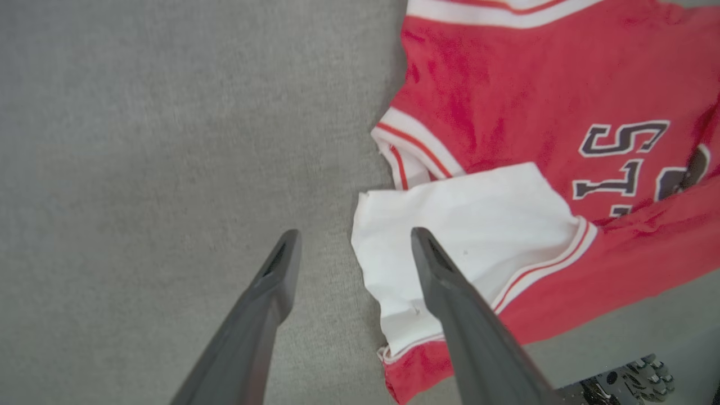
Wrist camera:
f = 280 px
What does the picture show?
Two dark gripper fingers point toward a crumpled red and white jersey with dark, white-outlined lettering on a grey surface, with a dark metallic object at the lower right.
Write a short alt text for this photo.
A red jersey with white trim lies crumpled on a grey surface beneath two gripper fingers.
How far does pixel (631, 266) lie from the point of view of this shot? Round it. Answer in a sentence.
I'd say 7 inches.
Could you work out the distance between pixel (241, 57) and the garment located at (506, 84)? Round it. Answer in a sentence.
It comes to 6 inches.
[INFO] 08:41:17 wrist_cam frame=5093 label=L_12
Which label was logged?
The label is L_12.
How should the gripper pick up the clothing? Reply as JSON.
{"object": "red and white jersey", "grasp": "pinch a loose fold of the fabric", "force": "gentle", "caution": "lift slowly so it doesn't snag or slip"}
